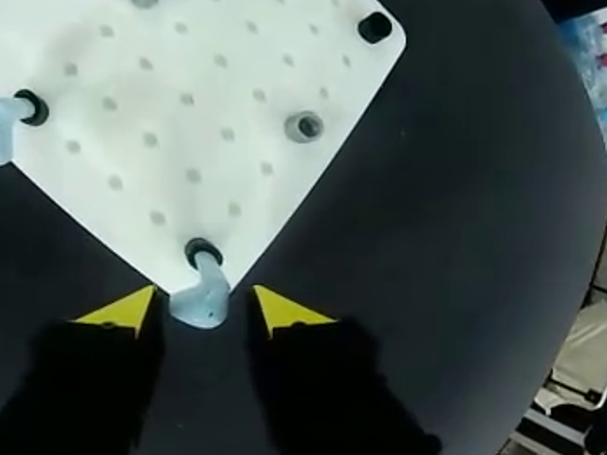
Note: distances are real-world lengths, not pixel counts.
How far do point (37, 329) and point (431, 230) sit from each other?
19.0 centimetres

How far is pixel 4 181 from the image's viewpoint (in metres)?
0.103

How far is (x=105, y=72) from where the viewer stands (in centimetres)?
10.8

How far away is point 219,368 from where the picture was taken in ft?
0.498

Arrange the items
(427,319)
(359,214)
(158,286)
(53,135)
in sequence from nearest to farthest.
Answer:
(53,135) < (158,286) < (359,214) < (427,319)

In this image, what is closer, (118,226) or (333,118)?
(118,226)

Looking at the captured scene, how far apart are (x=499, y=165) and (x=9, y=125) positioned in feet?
0.819

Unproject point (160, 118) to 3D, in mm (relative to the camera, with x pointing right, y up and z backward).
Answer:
(-50, 38, -119)

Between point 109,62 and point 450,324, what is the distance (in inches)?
8.88

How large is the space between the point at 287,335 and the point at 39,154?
10.1cm

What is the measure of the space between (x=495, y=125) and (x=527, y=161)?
0.160ft

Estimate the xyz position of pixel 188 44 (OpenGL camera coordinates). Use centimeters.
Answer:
(-4.1, 6.7, -11.9)

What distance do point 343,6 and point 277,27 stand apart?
37 millimetres

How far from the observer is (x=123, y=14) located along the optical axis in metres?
0.107

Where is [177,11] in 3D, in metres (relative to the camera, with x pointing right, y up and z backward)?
(-0.045, 0.080, -0.115)

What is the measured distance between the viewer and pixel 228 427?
0.160 m

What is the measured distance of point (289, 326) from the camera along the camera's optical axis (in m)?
0.099

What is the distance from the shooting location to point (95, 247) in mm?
122

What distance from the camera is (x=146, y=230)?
4.88 inches

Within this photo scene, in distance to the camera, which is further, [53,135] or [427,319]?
[427,319]

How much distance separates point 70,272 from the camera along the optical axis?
4.70 inches

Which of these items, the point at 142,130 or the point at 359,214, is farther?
the point at 359,214

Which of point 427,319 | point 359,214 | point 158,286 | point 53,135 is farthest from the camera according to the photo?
point 427,319
